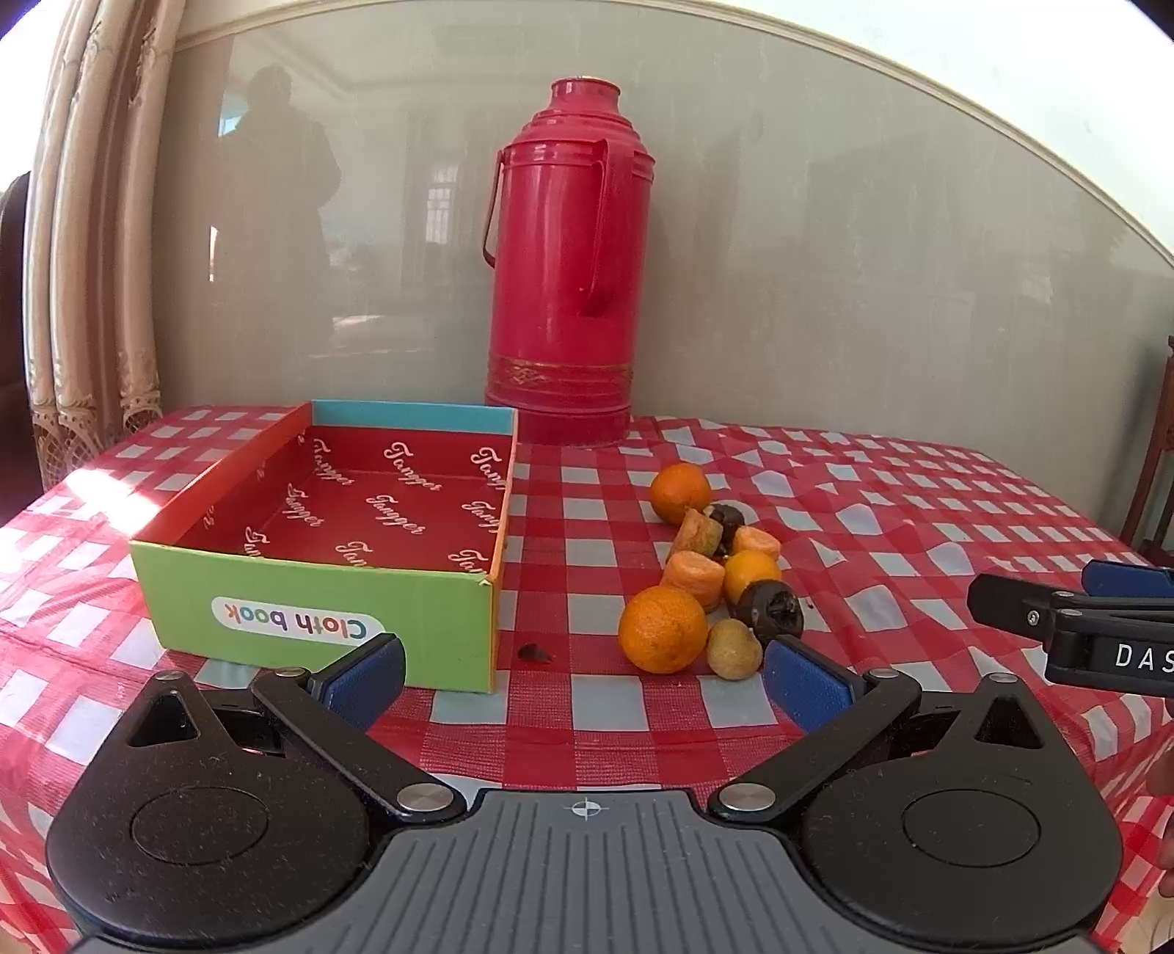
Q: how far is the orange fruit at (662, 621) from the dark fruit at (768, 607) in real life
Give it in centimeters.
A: 5.7 centimeters.
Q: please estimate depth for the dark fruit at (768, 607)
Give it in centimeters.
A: 24.3 centimeters.
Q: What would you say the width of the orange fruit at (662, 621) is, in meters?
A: 0.038 meters.
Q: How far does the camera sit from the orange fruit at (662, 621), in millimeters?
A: 223 millimeters.
